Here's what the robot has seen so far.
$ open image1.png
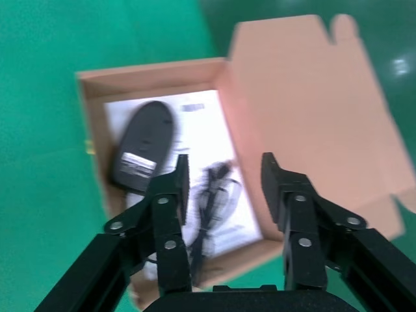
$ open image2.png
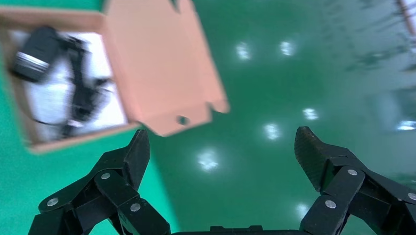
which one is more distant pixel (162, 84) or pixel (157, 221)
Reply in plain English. Pixel (162, 84) is the more distant one.
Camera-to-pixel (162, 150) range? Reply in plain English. 20 inches.
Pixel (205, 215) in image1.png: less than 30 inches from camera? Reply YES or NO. YES
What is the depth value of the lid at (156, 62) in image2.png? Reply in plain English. Looks like 19 inches.
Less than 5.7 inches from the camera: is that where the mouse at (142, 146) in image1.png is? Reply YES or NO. NO
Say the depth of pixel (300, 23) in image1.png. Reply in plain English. Roughly 15 inches from the viewpoint.
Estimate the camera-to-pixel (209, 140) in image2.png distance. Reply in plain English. The depth is 24 inches.
